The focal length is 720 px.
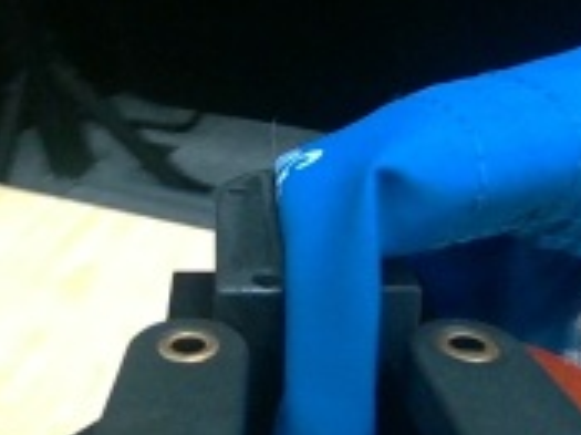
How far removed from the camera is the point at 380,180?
8.2 centimetres

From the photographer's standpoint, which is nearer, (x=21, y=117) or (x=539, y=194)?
(x=539, y=194)

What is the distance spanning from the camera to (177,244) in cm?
53.5

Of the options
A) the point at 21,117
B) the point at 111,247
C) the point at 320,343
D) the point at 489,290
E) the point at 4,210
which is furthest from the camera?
the point at 21,117

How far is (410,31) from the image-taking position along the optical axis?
1.39 meters

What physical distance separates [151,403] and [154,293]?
0.44 m

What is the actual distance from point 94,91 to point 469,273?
1.53 m

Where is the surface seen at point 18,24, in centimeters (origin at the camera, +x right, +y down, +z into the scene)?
(-55.1, -38.9, 140.3)

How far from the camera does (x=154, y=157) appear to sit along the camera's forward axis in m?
1.58

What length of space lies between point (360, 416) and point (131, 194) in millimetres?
1583

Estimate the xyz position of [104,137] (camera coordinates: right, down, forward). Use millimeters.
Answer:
(-482, -205, 1819)

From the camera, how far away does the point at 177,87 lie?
171.6cm

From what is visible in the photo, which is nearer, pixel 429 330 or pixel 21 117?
pixel 429 330

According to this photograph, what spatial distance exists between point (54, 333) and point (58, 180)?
4.172 feet

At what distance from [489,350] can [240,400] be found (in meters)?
0.03

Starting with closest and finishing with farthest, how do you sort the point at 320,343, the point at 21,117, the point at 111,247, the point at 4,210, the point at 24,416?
1. the point at 320,343
2. the point at 24,416
3. the point at 111,247
4. the point at 4,210
5. the point at 21,117

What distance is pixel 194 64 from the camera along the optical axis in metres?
1.65

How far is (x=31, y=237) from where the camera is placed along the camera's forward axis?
1.827 feet

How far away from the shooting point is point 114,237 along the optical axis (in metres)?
0.55

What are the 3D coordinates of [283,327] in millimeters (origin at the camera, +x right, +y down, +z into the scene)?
(-1, 13, 84)

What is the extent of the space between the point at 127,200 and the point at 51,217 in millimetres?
1034

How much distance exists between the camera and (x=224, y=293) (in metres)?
0.08

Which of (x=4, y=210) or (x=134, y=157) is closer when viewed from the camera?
(x=4, y=210)
